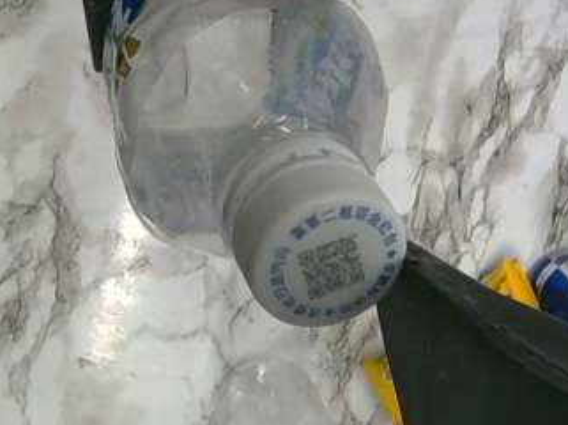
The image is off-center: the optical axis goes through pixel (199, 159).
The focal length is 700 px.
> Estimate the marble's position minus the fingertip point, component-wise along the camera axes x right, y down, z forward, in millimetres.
(217, -33, 280)
